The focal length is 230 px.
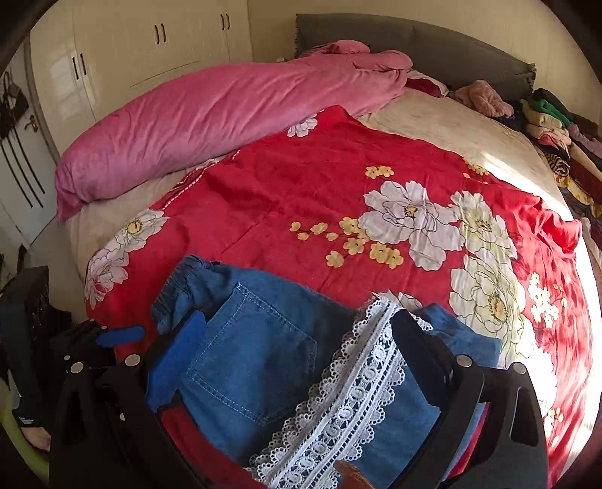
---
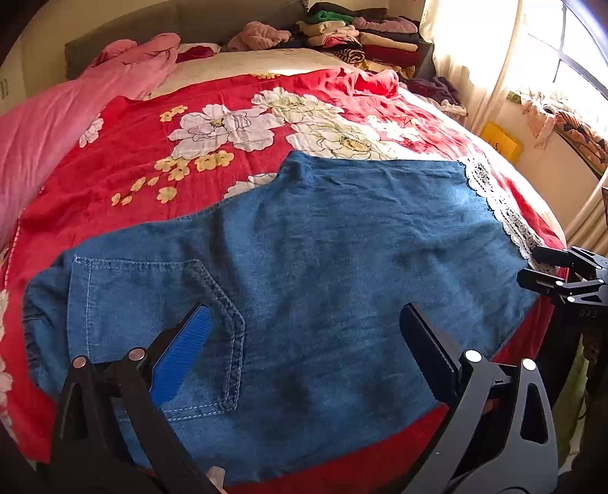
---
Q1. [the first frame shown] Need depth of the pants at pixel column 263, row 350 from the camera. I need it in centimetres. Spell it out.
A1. Twenty centimetres

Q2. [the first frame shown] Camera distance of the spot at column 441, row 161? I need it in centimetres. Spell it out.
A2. Forty centimetres

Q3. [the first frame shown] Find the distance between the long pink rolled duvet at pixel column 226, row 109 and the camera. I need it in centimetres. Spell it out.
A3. Forty-two centimetres

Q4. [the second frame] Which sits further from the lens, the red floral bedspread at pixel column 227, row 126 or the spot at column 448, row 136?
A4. The spot at column 448, row 136

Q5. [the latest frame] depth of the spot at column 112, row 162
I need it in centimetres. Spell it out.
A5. Twenty-three centimetres

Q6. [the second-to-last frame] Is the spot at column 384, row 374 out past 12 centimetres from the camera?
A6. Yes

